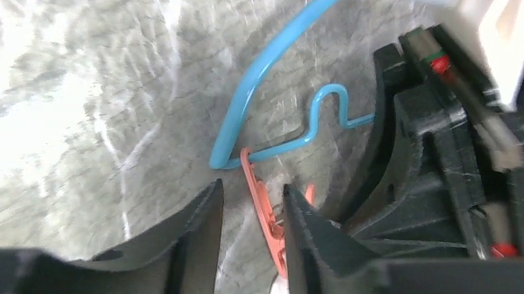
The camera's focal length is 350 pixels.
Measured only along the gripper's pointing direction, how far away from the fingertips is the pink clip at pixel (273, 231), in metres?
0.007 metres.

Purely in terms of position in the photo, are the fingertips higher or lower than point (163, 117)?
Lower.

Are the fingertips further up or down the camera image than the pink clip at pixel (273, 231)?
Up.

